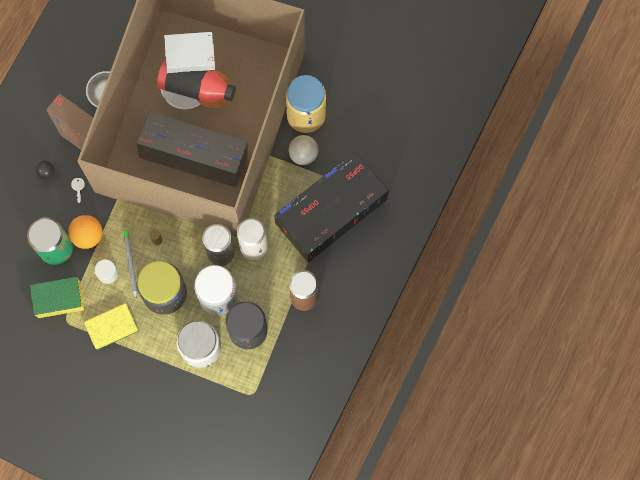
Which one is more distant from the lens: pixel (518,403) or the ball near (45,170)?

pixel (518,403)

does the camera sit more than 6 feet from the jar near (306,103)

yep

Quick one: depth of the can near (252,238) in feet?

8.9

Work out how far the box near (192,149) is from the camera's viewpoint. (in feet)

9.2

